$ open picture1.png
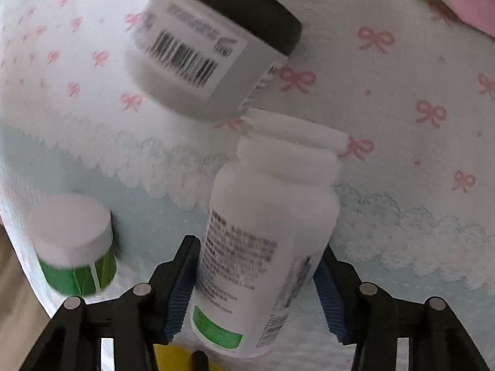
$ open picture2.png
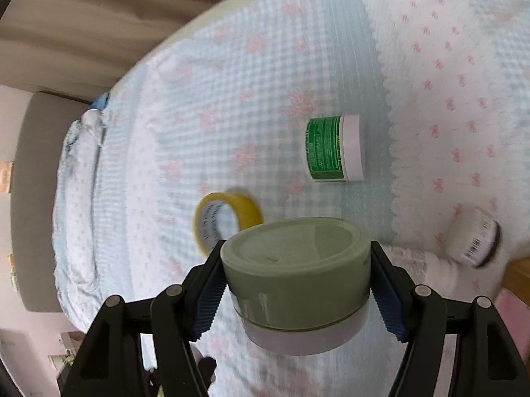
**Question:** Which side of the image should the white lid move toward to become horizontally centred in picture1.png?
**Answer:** Right.

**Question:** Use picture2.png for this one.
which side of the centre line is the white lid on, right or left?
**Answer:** Right.

